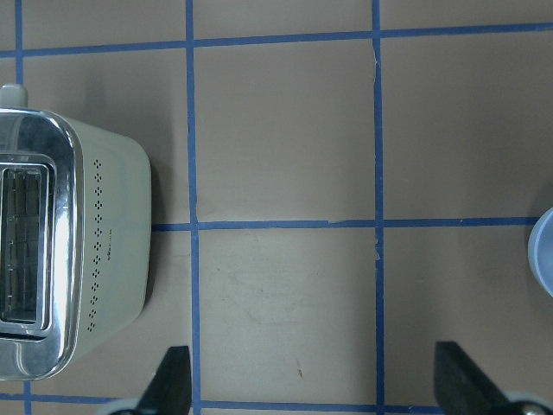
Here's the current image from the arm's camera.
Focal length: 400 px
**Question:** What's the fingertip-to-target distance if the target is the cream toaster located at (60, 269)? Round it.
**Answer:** Estimated at 11 inches.

